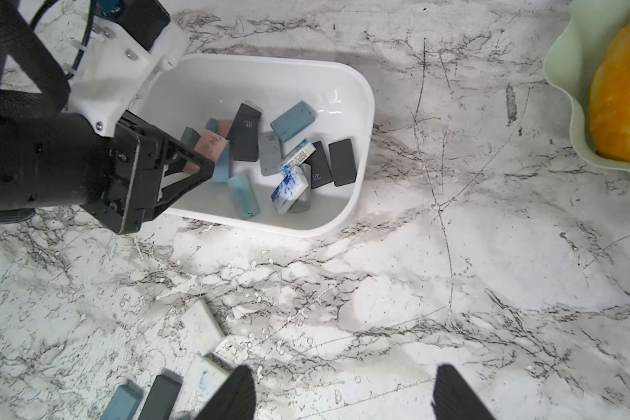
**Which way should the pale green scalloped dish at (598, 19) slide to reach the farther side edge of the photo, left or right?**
left

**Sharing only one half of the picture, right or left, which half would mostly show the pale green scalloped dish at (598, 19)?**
right

